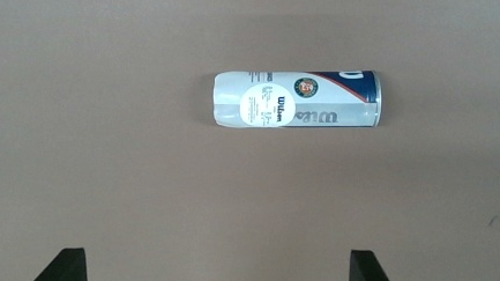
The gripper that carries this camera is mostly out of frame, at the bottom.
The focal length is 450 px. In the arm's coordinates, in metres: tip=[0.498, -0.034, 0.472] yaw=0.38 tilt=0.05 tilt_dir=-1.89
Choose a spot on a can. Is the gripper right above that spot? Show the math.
Can: at (251, 98)
Going straight down, the gripper lands at: (249, 114)
Error right in the image ~ 0.004 m
Error up in the image ~ 0.020 m
Image right, in the arm's axes = (cos(yaw), sin(yaw)) = (cos(0.38), sin(0.38)) = (0.929, 0.371)
Image up, in the arm's axes = (-sin(yaw), cos(yaw)) = (-0.371, 0.929)
Move = error right * image right + error up * image up = 0.004 * (0.929, 0.371) + 0.020 * (-0.371, 0.929) = (-0.004, 0.020) m
Goal = tip + move = (0.498, -0.034) + (-0.004, 0.020) = (0.494, -0.014) m
Distance to move = sqrt((-0.004)**2 + 0.020**2) = 0.02040 m
Lined up (within 0.02 m)? 0.02040 >= 0.02, so no
